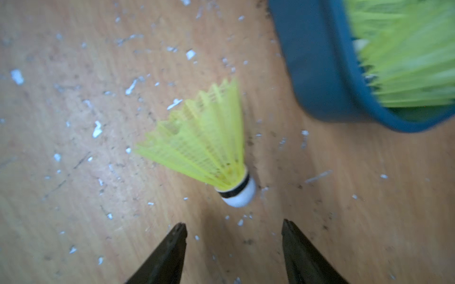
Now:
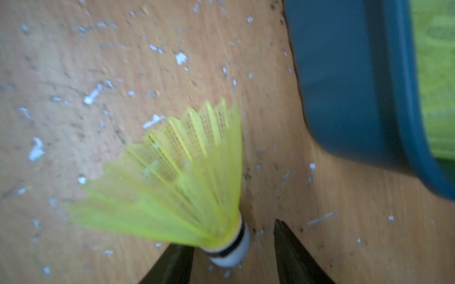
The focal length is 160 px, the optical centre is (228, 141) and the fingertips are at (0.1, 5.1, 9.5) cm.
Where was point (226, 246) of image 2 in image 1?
[236, 187]
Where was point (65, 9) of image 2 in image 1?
[108, 29]
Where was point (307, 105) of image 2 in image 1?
[294, 81]
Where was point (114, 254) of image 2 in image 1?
[154, 205]
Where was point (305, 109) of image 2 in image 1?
[293, 85]
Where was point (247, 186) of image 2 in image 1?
[251, 151]
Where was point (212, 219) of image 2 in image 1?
[225, 169]
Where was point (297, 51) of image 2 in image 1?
[281, 37]
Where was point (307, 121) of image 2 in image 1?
[296, 94]
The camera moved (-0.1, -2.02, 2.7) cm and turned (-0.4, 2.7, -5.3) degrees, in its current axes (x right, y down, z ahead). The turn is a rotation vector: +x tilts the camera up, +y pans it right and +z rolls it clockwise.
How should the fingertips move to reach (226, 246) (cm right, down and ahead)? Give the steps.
Same point in image 1: (236, 187)
Lens distortion: small
Without the rotation = (236, 187) rotated by (0.4, -2.7, 5.3) degrees = (224, 186)
Disparity in y = 186 - 246 = -60 px
Pixels from centre = 186 - 141 = 45 px
Depth = (focal length · move down - pixels from centre · move ahead) / disparity = (160 · (-2.02) - 45 · 2.7) / (-60) = (-323.2 - 121.5) / (-60) = -444.7 / (-60) = 7.4 cm
Right of the camera ≈ -0.1 cm
Down from the camera ≈ 4.6 cm
From the fingertips = (right, down, depth) - fingertips = (-0.1, 4.6, 7.4) - (0.1, 5.1, 9.5) = (-0.2, -0.5, -2.1) cm
Between the fingers? maybe
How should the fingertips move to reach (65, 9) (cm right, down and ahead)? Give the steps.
Same point in image 1: (108, 29)
Lens distortion: small
Without the rotation = (108, 29) rotated by (0.4, -2.7, 5.3) degrees = (107, 12)
Disparity in x = 107 - 65 = 42 px
Pixels from centre = 107 - 228 = -121 px
Depth = (focal length · move right - pixels from centre · move ahead) / disparity = (160 · (-0.1) - (-121) · 2.7) / 42 = (-16 - (-326.7)) / 42 = 310.7 / 42 = 7.4 cm
Right of the camera ≈ -7.6 cm
Down from the camera ≈ -5.7 cm
From the fingertips = (right, down, depth) - fingertips = (-7.6, -5.7, 7.4) - (0.1, 5.1, 9.5) = (-7.7, -10.8, -2.1) cm
Between the fingers? no
